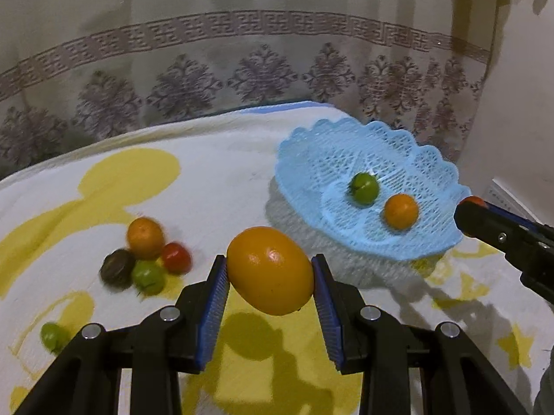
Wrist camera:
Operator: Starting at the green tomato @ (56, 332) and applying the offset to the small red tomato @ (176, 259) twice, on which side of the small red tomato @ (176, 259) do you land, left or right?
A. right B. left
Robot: A
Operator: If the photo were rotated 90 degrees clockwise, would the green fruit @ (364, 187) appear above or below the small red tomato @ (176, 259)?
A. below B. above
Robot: A
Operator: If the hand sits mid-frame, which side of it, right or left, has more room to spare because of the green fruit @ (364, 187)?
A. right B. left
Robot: B
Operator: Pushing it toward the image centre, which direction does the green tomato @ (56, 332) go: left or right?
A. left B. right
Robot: B
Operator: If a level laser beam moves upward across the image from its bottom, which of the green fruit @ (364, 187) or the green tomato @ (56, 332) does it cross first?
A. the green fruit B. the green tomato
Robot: B
